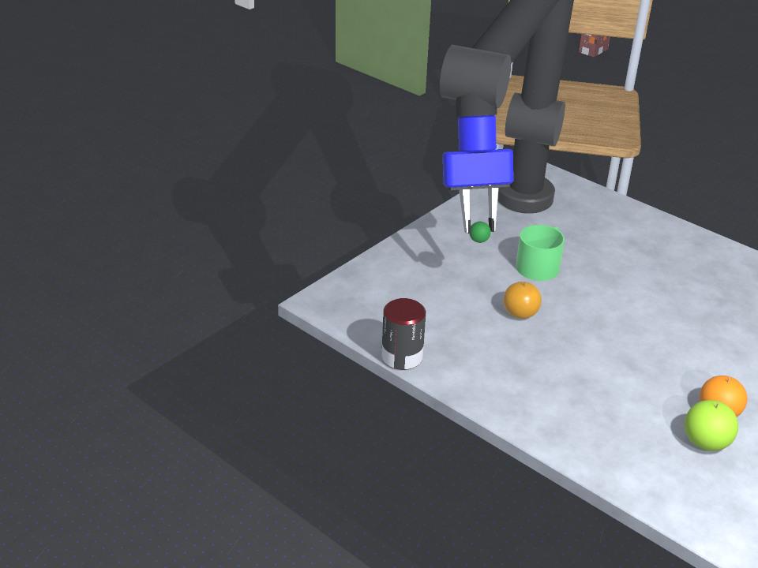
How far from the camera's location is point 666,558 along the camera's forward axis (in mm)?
2357

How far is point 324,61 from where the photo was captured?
443.4 centimetres

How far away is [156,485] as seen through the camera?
248.6 cm

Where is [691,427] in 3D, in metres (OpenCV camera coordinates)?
(0.504, 0.233, 1.689)

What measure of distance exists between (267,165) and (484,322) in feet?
6.273

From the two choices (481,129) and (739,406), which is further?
(481,129)

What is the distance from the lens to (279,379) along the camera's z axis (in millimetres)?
2804

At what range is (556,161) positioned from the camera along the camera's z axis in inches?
149.78

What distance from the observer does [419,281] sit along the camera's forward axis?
81.51 inches

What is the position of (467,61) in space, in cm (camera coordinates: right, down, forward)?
(15.7, -39.4, 184.6)

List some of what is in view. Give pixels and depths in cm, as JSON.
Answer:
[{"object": "can", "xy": [403, 334], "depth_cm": 180.0}, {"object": "ball", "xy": [480, 232], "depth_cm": 191.5}]

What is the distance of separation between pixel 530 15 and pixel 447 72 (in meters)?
0.225

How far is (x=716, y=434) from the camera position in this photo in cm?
166.6

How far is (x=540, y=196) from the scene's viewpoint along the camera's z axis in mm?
2276

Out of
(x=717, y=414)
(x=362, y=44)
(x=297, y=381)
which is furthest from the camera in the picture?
(x=362, y=44)

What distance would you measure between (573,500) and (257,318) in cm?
105.3

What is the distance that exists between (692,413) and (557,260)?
18.95 inches

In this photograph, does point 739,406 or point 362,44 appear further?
point 362,44
